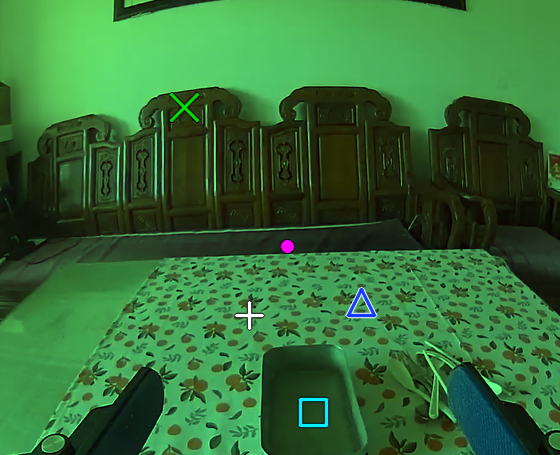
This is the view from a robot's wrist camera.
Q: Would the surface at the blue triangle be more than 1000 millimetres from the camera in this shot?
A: no
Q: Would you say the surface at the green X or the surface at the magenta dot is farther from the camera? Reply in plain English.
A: The surface at the green X, by depth.
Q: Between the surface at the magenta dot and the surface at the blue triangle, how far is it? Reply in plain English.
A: Around 671 millimetres, point to point.
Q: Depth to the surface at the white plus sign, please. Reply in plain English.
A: That's 704 millimetres.
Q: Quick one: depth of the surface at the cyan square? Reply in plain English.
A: It's roughly 443 millimetres from the lens.
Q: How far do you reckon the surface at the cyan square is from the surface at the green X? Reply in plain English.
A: Just about 1548 millimetres.
